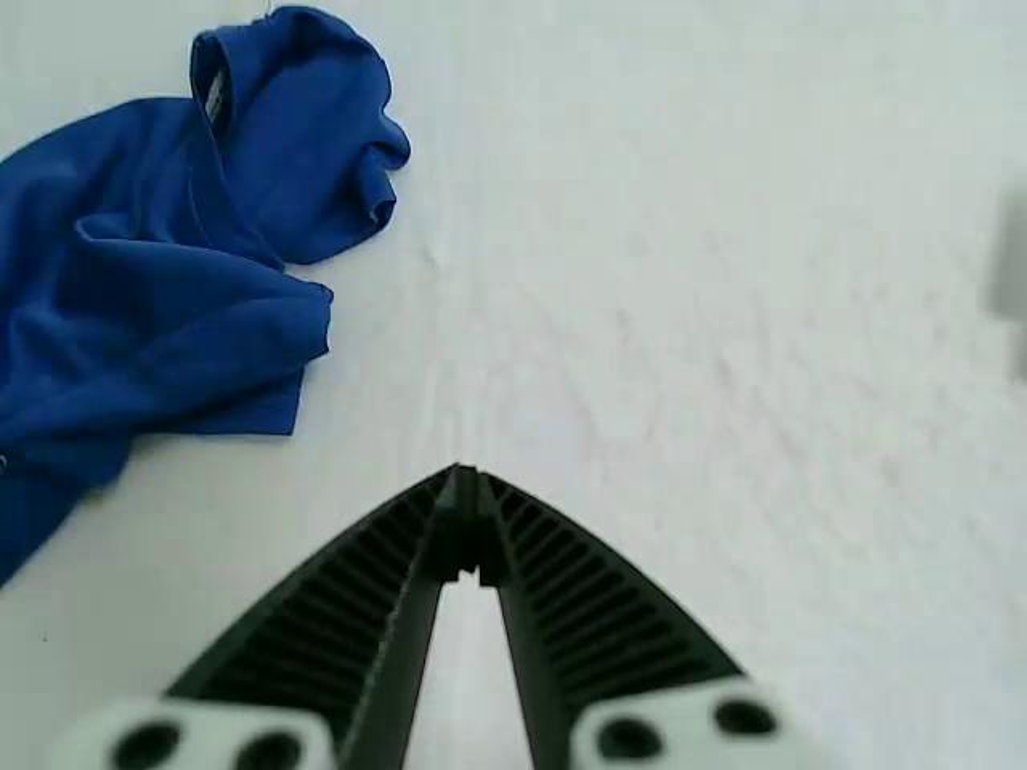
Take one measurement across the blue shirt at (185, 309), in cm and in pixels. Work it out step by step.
Actual span ~ 15.3 cm
Edge pixels: (85, 117), (250, 433)
Span in the image = sqrt((250 - 85)**2 + (433 - 117)**2) = 356 px
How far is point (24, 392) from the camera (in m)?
0.27
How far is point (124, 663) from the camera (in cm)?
29.4
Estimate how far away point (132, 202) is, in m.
0.30
